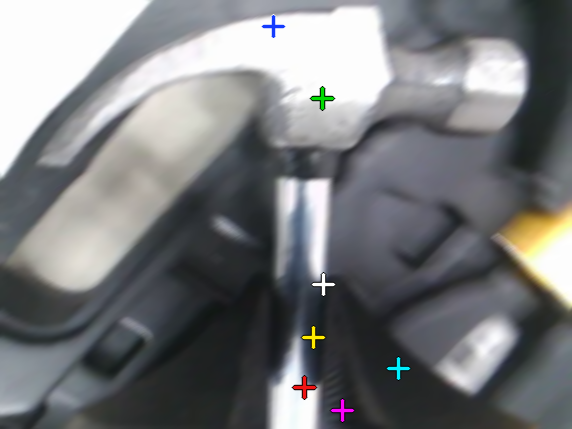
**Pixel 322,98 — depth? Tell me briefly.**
Roughly 9.2cm from the viewpoint.

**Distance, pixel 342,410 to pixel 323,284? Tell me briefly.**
Just about 3.2cm.

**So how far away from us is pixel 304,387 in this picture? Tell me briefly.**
10.6cm or so.

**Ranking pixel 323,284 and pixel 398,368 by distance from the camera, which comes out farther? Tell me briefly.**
Pixel 323,284 sits farther back.

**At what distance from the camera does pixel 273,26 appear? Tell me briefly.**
It's 8.9cm away.

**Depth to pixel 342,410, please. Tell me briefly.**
About 7.9cm from the camera.

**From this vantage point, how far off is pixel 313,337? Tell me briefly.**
Pixel 313,337 sits about 10.5cm away.

